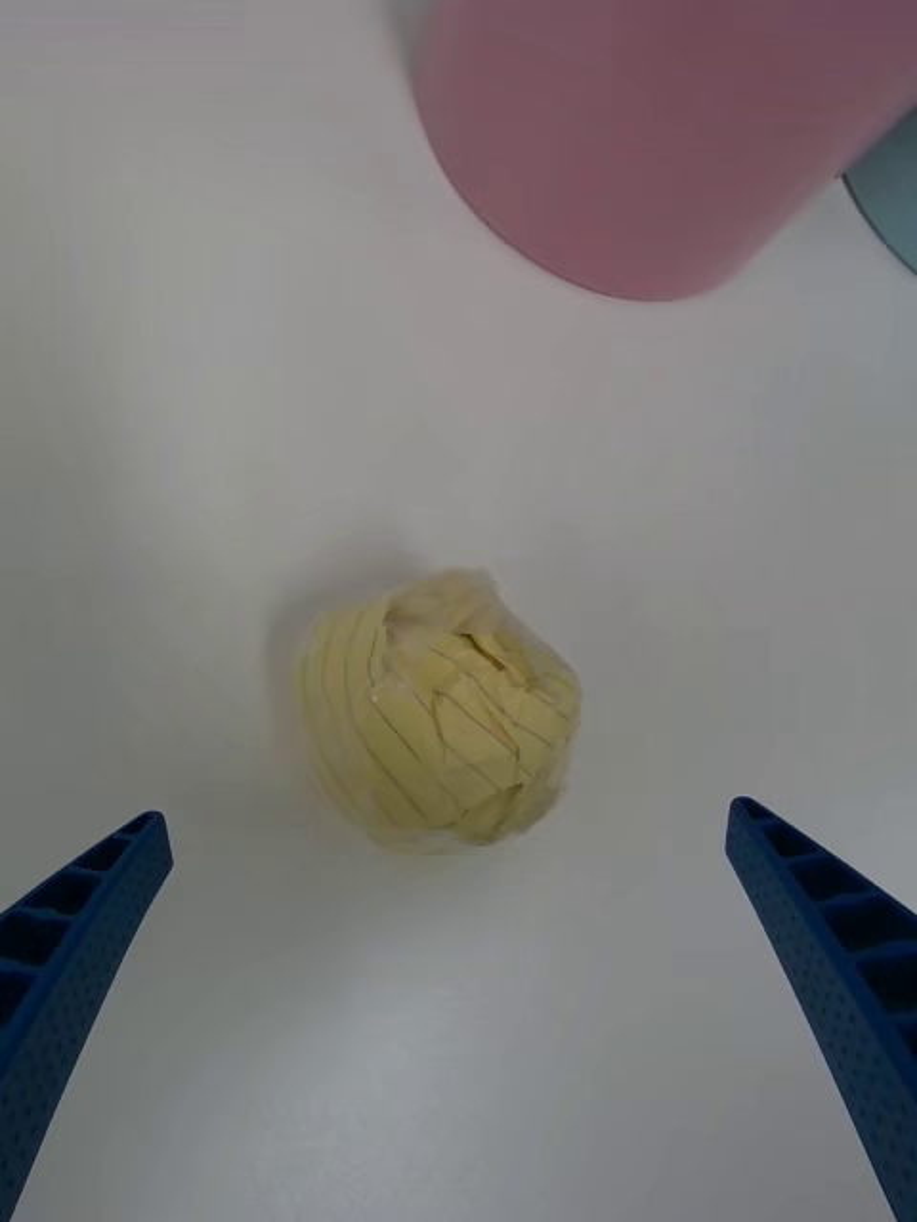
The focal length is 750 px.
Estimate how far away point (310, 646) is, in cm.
17.2
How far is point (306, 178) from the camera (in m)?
0.241
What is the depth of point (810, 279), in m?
0.305
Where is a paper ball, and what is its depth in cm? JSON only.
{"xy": [440, 705], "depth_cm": 15.2}
